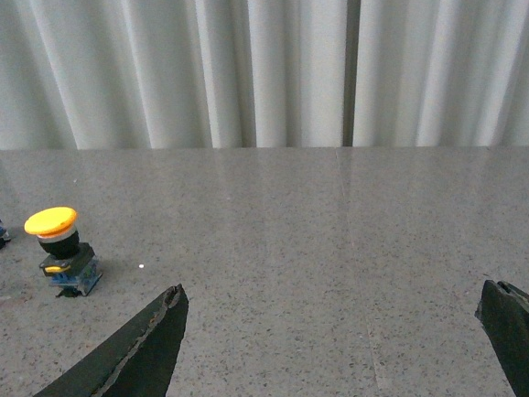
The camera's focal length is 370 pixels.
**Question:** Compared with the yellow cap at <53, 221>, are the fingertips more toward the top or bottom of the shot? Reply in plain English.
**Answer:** The fingertips are closer to the bottom edge than the yellow cap at <53, 221>.

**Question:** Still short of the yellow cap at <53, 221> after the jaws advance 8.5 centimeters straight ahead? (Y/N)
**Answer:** Y

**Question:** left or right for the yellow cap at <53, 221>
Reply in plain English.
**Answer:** Easy: left.

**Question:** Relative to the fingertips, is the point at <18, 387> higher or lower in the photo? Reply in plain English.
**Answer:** The point at <18, 387> is lower in the photo.

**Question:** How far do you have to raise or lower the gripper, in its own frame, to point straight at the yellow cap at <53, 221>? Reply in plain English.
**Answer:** Move the gripper 8.3 centimeters down.

